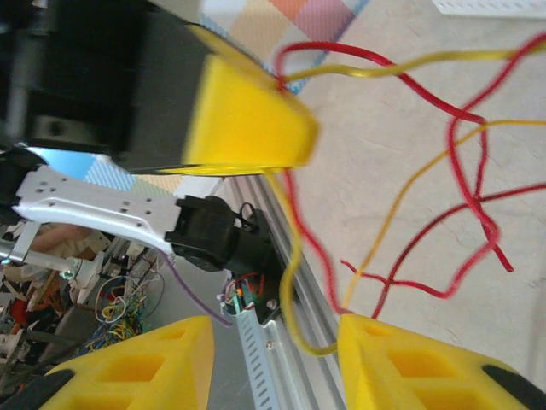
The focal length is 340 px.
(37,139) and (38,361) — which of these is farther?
(38,361)

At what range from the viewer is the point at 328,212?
17.42 inches

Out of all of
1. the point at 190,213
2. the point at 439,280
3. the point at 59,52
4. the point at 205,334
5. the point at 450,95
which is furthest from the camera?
the point at 190,213

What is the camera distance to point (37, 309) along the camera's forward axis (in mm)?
3468

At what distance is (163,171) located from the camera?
121 mm

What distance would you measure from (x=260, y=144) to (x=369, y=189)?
0.320 m

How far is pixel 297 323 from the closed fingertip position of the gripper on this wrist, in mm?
333

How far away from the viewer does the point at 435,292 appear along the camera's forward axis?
29.0cm

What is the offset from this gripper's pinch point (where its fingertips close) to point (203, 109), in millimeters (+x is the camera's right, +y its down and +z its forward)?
(-22, -65, 10)

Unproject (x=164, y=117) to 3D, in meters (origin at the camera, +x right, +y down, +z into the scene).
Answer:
(-0.036, -0.030, 0.114)

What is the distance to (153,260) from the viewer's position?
910 millimetres

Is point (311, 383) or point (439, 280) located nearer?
point (439, 280)

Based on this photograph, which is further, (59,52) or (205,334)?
(59,52)

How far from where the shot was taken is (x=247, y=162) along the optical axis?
107 millimetres

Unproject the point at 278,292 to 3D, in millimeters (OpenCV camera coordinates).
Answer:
(13, 115, 449)

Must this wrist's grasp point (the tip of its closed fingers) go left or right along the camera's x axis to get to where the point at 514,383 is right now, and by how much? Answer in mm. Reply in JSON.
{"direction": "right", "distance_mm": 41}

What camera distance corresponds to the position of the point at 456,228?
299 millimetres

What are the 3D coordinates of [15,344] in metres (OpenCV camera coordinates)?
(-2.158, 1.179, 2.832)

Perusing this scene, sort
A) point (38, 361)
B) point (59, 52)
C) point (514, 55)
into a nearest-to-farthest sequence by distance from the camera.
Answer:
point (59, 52) → point (514, 55) → point (38, 361)

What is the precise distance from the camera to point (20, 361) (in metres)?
3.267

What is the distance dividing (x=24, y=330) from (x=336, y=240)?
3.772 meters

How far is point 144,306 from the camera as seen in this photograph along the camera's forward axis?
813 mm

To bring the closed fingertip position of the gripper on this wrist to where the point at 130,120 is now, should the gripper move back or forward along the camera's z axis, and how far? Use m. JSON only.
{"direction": "forward", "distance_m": 0.044}

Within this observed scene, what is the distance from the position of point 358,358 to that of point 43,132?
132 mm

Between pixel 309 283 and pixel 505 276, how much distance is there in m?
0.212

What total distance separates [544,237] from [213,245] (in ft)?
1.058

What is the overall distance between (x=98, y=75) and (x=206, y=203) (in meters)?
0.314
